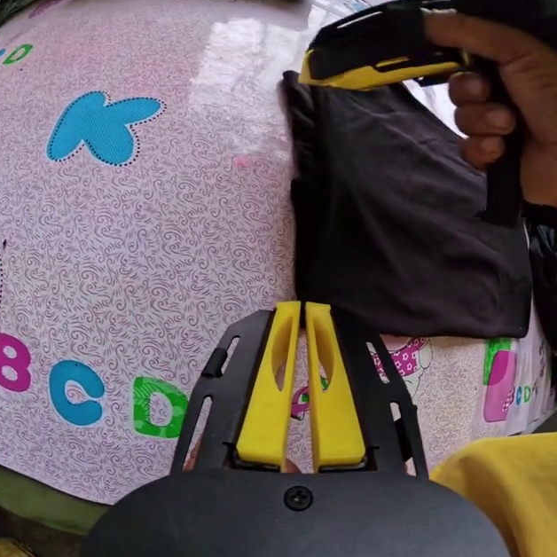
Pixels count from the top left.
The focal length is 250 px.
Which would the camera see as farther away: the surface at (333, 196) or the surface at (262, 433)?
the surface at (333, 196)
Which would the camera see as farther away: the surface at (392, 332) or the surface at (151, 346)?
the surface at (392, 332)
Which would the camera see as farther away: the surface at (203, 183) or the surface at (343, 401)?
the surface at (203, 183)
